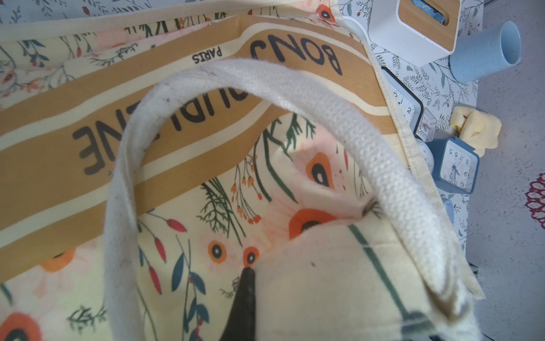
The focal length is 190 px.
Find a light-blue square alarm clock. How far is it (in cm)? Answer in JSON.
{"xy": [457, 160], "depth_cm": 44.1}
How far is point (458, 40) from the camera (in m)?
0.474
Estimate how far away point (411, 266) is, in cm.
6.1
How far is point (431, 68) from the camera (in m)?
0.450
